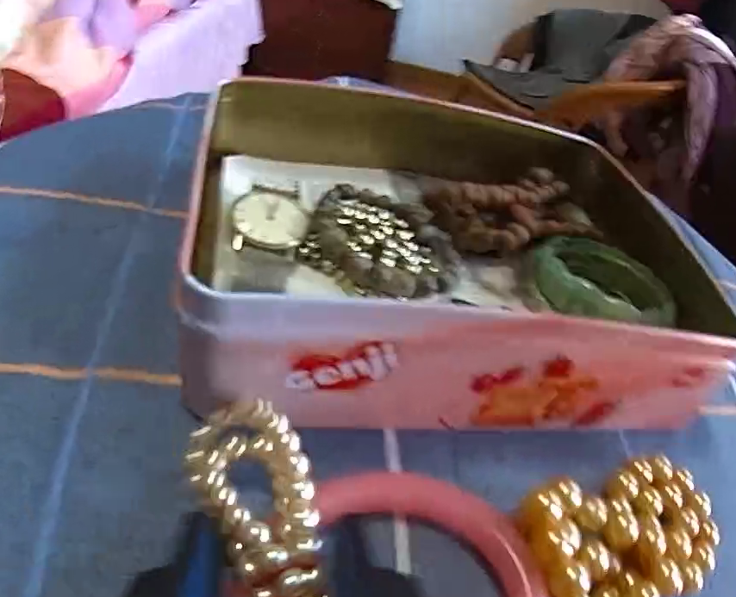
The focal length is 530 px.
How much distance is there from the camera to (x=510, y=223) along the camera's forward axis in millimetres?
219

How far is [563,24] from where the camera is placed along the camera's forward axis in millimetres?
1252

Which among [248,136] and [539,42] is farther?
[539,42]

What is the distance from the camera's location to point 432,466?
14.4cm

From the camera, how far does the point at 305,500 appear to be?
0.106 meters

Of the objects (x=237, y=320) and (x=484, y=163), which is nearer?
(x=237, y=320)

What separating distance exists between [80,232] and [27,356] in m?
0.062

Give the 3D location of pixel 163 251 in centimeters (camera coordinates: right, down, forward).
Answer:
(-7.5, -1.9, 18.7)

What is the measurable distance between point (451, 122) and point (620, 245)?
0.335 ft

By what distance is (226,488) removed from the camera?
10.9cm

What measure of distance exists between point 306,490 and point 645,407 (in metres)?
0.126

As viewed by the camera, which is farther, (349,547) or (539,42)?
(539,42)

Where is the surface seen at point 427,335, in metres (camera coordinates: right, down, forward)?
(0.014, 0.009, 0.128)

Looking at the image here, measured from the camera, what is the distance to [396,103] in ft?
0.777

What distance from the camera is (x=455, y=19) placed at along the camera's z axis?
6.923 ft

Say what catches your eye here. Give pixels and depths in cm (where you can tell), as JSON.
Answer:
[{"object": "green bangle", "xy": [597, 279]}, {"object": "pink bangle", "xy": [511, 568]}, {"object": "watch", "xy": [267, 220], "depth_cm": 19.5}, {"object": "pale gold beaded bracelet", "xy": [265, 507]}, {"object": "metallic bead bracelet", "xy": [377, 245]}]

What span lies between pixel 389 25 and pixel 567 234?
1.871 meters

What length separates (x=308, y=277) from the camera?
18.8 centimetres
